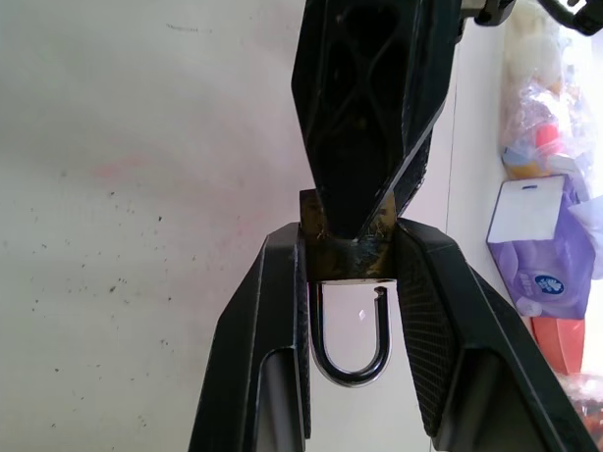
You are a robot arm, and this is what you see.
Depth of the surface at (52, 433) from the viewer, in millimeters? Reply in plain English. From the lens, the surface at (52, 433) is about 107 mm away.
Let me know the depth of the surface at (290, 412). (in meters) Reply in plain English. The surface at (290, 412) has a depth from the camera of 0.064 m.
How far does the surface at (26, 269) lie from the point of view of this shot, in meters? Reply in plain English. From the lens, the surface at (26, 269) is about 0.106 m away.
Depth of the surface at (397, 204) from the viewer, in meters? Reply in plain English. The z-distance from the camera to the surface at (397, 204) is 0.099 m.
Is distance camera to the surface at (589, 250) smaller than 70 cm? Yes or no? Yes
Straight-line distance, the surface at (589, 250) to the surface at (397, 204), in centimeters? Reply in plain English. The distance separating the surface at (589, 250) and the surface at (397, 204) is roughly 35.0 cm.
